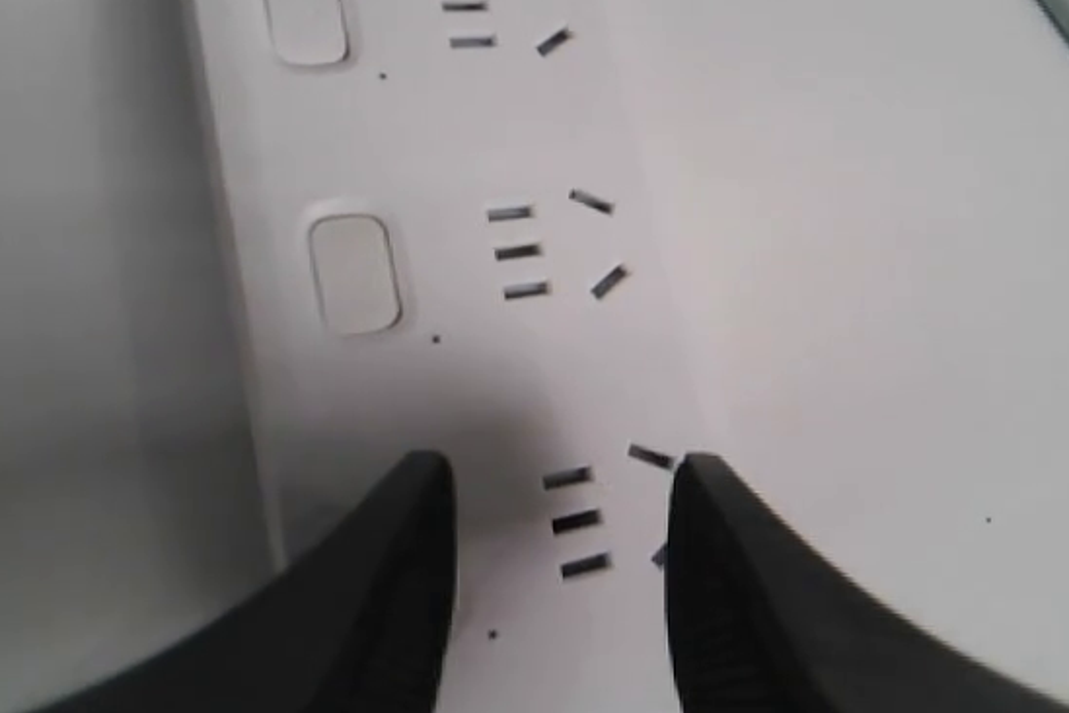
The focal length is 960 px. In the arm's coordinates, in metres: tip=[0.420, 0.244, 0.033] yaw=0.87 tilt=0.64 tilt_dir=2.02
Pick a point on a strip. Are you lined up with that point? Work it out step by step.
Strip: pixel (511, 213)
Where the gripper would land, going straight down: (513, 564)
Error right in the image ~ 0.000 m
Error up in the image ~ 0.055 m
Image right, in the arm's axes = (cos(yaw), sin(yaw)) = (cos(0.87), sin(0.87)) = (0.645, 0.764)
Image up, in the arm's axes = (-sin(yaw), cos(yaw)) = (-0.764, 0.645)
Move = error right * image right + error up * image up = 0.000 * (0.645, 0.764) + 0.055 * (-0.764, 0.645) = (-0.042, 0.035) m
New position = tip + move = (0.420, 0.244) + (-0.042, 0.035) = (0.378, 0.279) m
Length of the move = sqrt((-0.042)**2 + 0.035**2) = 0.055 m
Lined up (within 0.02 m)? 0.055 >= 0.02, so no
